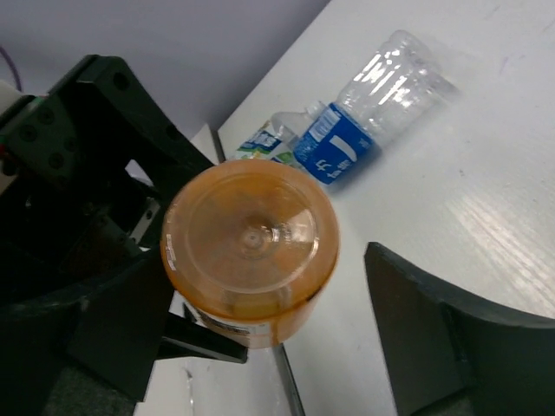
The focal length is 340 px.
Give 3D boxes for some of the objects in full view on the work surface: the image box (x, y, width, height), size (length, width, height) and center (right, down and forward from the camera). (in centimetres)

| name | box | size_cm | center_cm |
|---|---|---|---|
| clear plastic bottle | [271, 30, 185, 154] | [17.9, 10.9, 6.1] | [8.9, -11.7, 37.7] |

